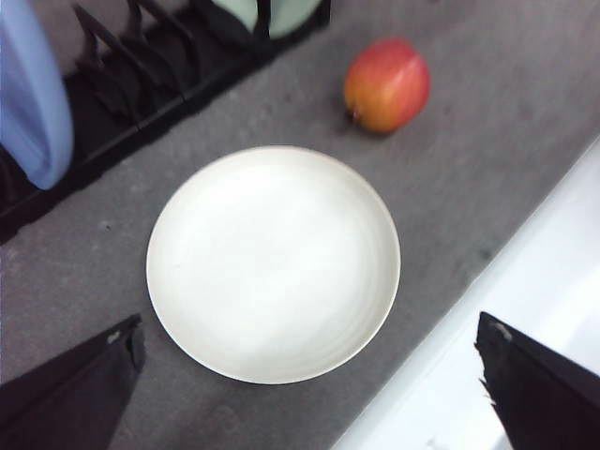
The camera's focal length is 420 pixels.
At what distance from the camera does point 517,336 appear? 10.6 cm
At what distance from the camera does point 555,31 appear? 51.0 cm
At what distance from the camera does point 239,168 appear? 39.1 cm
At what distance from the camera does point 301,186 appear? 39.6 cm
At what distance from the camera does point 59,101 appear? 28.5 cm
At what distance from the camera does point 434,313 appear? 35.6 cm
